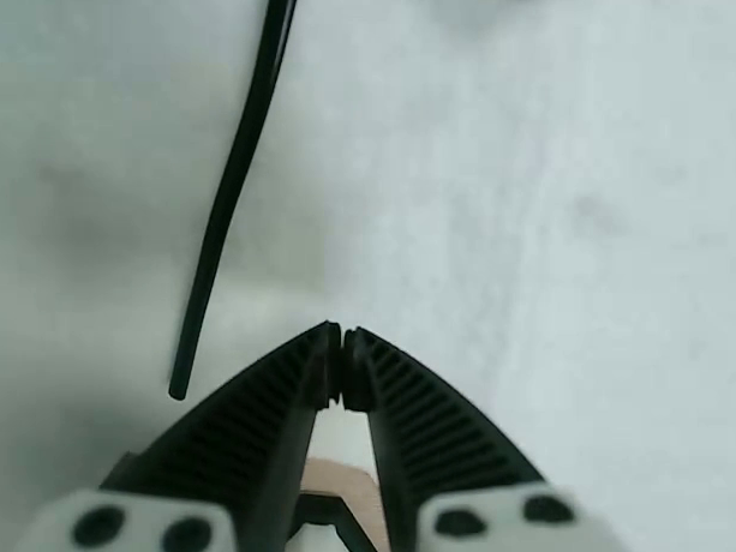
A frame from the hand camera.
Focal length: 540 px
sensor-to-pixel [682, 318] distance ... 140 mm
camera depth of pixel [233, 233] ... 133 mm
estimated depth of pixel [39, 222] ... 133 mm
pixel [204, 205] depth value ... 130 mm
pixel [730, 202] z distance from camera ... 126 mm
pixel [390, 265] z distance from camera ... 136 mm
straight-line distance pixel [39, 222] to pixel [289, 215] ... 62 mm
pixel [289, 215] distance to camera ... 131 mm
